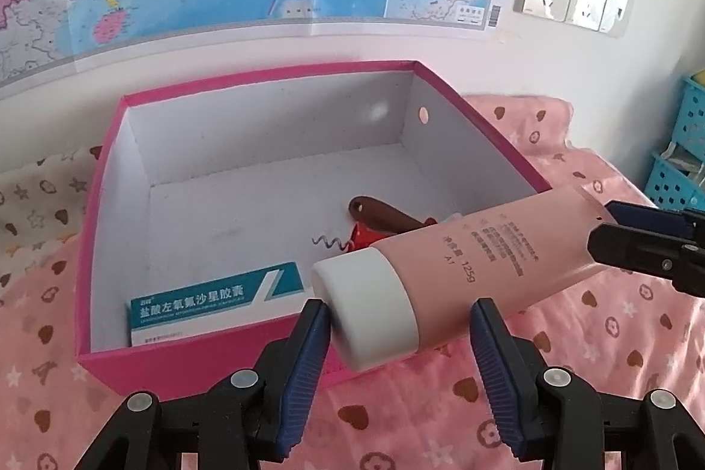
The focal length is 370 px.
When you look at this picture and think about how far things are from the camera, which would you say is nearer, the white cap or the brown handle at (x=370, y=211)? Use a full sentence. Between the white cap and the brown handle at (x=370, y=211), the one closer to the camera is the white cap.
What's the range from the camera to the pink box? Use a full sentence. Seen from the camera, the pink box lies at a depth of 340 mm.
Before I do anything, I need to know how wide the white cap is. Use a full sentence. Side to side, the width of the white cap is about 24 mm.
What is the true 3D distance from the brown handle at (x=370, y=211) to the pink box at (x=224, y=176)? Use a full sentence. The Euclidean distance from the brown handle at (x=370, y=211) to the pink box at (x=224, y=176) measures 157 mm.
